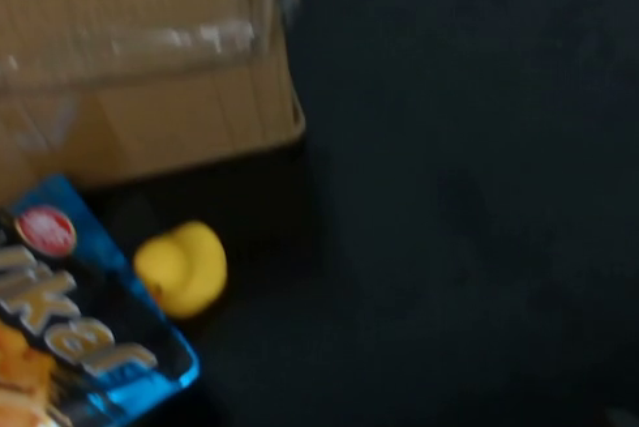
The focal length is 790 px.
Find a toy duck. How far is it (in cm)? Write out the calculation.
Pixel: (183, 265)
Edge pixels: (150, 293), (221, 244)
Span in pixels = √((221 - 150)² + (293 - 244)²) = 86 px
Actual span ≈ 4.6 cm
Depth = focal length × actual span / span in pixels = 790 × 4.6 / 86 = 42.3 cm
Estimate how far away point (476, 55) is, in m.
0.510
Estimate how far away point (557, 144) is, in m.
0.470
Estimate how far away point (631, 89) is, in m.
0.488
